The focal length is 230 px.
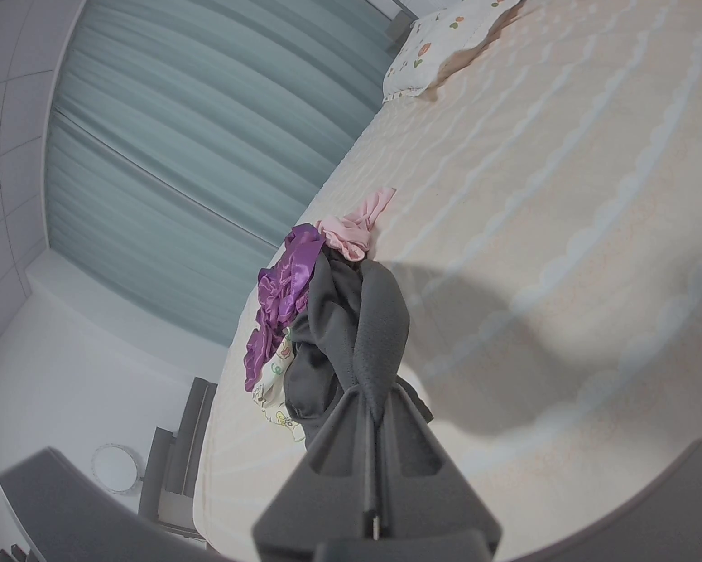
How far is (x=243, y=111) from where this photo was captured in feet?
3.811

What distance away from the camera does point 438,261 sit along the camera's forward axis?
234 mm

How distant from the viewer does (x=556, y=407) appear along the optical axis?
0.094 metres

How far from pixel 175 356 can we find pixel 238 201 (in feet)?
6.126

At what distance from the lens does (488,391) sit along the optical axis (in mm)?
135

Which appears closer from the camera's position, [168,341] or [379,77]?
[379,77]

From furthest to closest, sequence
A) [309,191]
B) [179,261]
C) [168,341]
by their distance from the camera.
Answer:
[168,341] → [179,261] → [309,191]

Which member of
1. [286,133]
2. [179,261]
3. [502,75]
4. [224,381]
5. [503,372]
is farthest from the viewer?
[179,261]

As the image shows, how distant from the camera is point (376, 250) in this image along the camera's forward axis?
35.5cm

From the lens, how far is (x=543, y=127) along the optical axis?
16.5 centimetres

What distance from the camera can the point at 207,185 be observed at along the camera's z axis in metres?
1.438

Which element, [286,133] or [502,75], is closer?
[502,75]

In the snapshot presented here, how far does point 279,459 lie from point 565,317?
0.425 m

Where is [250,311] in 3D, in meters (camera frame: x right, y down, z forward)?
(-0.544, 0.169, 1.225)

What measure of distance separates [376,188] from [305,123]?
1135 millimetres

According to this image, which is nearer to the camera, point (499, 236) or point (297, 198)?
point (499, 236)

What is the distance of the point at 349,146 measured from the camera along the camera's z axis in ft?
4.467

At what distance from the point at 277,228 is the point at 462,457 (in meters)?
1.764

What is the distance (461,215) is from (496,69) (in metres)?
0.335

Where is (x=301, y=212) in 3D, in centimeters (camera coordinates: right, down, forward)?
(-35.7, -48.7, 162.8)

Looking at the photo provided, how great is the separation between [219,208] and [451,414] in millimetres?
1859

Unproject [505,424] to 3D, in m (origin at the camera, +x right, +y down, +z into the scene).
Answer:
(0.093, 0.091, 0.115)

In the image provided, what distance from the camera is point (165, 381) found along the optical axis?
6.912 feet
